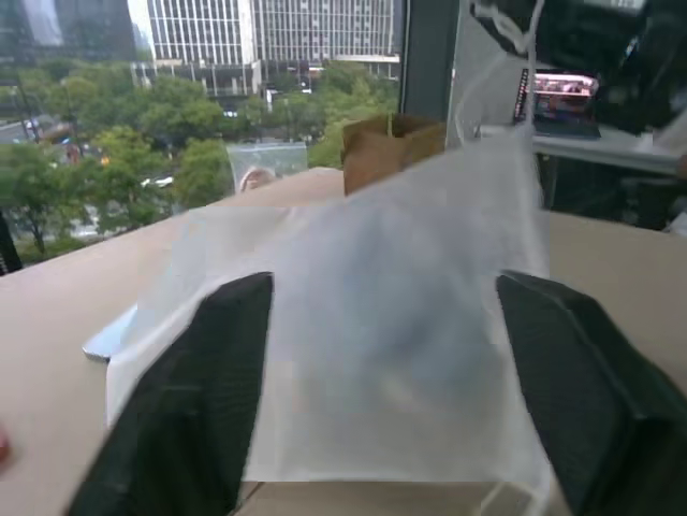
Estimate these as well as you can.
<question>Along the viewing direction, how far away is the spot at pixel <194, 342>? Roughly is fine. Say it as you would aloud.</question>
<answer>Seven centimetres</answer>
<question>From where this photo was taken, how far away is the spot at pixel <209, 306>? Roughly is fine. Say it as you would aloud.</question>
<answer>Eight centimetres</answer>
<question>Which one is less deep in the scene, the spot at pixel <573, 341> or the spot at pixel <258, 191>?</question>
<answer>The spot at pixel <573, 341></answer>
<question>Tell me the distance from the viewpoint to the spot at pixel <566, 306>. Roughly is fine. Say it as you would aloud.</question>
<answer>Seven centimetres</answer>
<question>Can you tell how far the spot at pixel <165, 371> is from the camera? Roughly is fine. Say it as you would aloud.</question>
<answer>Seven centimetres</answer>
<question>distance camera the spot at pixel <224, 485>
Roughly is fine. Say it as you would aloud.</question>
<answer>Seven centimetres</answer>
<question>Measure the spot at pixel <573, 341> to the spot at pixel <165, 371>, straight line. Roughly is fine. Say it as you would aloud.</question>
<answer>Seven centimetres</answer>
